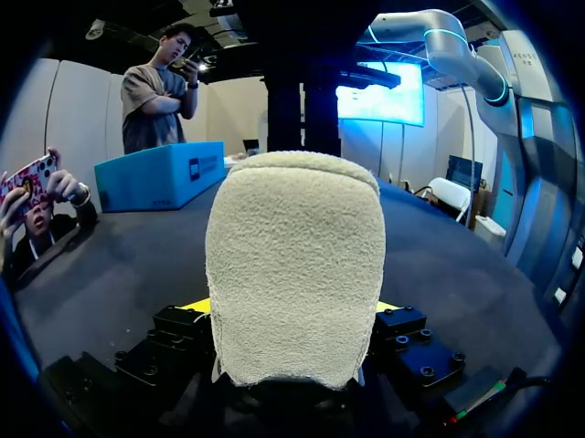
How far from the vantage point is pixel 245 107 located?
212.4 cm

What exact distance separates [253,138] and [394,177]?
5.915 ft

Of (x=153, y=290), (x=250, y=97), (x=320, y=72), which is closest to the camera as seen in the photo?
(x=320, y=72)

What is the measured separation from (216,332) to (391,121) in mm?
1963

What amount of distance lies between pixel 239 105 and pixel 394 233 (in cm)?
255.5

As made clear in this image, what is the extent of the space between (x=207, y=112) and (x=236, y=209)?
290.2 cm

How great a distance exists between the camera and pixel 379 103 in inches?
56.76

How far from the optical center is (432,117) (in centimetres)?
165.4

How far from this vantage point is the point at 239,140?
2.307 metres

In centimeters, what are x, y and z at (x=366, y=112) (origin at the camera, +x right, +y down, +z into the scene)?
(74.2, -108.2, 155.8)

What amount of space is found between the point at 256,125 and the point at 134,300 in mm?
2471

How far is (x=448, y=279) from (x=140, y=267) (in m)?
0.373

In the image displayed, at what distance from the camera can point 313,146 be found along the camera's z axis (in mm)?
111

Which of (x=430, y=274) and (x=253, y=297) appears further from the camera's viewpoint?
(x=430, y=274)

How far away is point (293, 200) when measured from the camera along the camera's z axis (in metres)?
0.051

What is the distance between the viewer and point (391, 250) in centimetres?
23.5

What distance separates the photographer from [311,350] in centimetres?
4.9

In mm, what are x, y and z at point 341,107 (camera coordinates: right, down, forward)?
(520, -1200, 1686)

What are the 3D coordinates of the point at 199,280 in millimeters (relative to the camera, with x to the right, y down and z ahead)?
(-93, 58, 176)

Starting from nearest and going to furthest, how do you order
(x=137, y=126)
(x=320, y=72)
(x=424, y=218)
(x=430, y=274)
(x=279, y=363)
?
(x=279, y=363)
(x=320, y=72)
(x=430, y=274)
(x=424, y=218)
(x=137, y=126)

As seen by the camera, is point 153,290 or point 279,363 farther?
point 153,290

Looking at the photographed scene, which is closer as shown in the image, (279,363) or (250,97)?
(279,363)

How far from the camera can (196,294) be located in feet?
0.515
